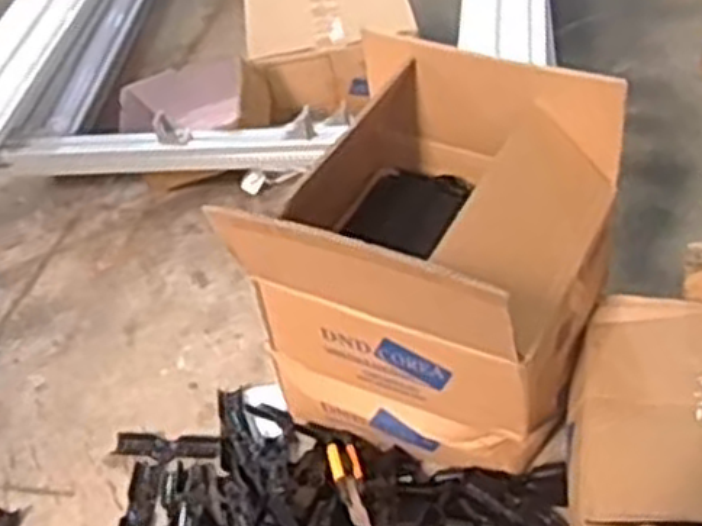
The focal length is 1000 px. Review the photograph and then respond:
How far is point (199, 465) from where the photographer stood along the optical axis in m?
1.20

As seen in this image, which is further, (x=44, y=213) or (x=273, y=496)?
(x=44, y=213)

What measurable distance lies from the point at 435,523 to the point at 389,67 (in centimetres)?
50.2

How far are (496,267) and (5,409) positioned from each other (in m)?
0.66

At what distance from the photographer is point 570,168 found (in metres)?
1.08

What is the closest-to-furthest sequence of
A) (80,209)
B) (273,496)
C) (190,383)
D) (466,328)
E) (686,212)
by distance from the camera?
(466,328)
(273,496)
(190,383)
(686,212)
(80,209)

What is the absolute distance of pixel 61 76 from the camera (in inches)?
64.84

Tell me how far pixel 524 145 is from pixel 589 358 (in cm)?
24.6

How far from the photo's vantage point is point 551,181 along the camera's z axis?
1.10 m

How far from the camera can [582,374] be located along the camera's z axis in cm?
108.5

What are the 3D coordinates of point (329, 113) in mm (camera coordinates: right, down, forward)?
(-32, -239, 1632)

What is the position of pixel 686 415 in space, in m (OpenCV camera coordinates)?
(0.341, 0.155, 0.989)

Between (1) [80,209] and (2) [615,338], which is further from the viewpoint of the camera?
(1) [80,209]

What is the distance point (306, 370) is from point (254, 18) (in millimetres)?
810

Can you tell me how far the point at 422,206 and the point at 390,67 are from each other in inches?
6.38

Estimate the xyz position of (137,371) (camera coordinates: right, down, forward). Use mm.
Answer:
(-281, 145, 1346)

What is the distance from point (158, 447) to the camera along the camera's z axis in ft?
4.02

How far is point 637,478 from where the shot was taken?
0.94 metres

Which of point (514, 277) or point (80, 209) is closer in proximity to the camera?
point (514, 277)

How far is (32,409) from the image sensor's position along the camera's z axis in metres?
1.31

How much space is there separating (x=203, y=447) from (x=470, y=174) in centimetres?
45.7

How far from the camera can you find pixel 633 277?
4.457ft

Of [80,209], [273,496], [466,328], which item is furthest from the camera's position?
[80,209]
